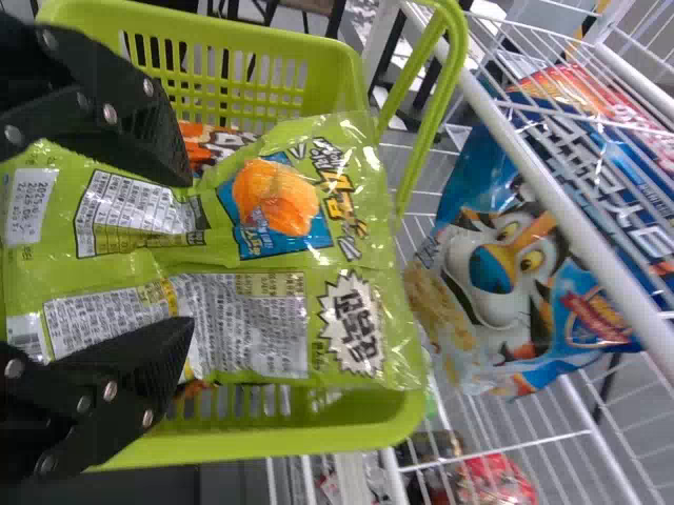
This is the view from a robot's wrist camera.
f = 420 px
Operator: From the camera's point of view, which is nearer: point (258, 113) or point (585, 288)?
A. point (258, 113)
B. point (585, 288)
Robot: B
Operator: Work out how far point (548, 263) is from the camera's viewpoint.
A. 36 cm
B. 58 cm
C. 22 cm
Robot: A
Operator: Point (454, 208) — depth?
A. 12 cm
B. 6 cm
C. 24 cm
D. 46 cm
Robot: D
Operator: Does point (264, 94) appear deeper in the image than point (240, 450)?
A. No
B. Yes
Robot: B
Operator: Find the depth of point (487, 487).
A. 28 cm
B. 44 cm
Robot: B
